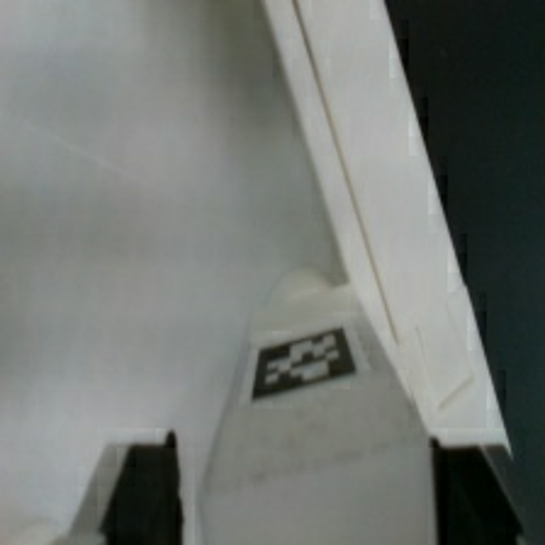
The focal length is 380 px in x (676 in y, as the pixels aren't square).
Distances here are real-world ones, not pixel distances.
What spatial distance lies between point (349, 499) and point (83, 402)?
123 mm

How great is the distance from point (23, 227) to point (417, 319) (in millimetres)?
136

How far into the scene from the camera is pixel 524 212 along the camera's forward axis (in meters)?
0.135

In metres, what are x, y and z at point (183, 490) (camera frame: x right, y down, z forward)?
(-0.035, 0.048, 0.147)

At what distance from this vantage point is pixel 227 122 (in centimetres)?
13.4

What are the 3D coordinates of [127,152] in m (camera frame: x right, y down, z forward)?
(-0.053, -0.023, 0.136)

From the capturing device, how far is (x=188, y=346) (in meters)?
0.142

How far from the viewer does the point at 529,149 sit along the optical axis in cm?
13.3

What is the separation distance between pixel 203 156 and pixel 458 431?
0.096 metres

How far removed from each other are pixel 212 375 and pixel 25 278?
0.071 meters

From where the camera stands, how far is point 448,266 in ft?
0.354

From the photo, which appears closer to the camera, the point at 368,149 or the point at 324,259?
the point at 368,149

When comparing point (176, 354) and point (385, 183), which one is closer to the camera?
point (385, 183)

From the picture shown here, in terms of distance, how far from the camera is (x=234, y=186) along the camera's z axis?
5.37 inches

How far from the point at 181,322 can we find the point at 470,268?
0.343ft

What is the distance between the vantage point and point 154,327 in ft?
0.465

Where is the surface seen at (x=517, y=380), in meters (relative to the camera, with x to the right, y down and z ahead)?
(0.087, 0.023, 0.140)

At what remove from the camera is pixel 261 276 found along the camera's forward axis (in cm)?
13.9

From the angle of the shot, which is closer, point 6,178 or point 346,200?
point 346,200

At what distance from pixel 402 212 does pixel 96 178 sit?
10.4 centimetres

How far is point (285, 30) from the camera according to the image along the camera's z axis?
0.105 metres
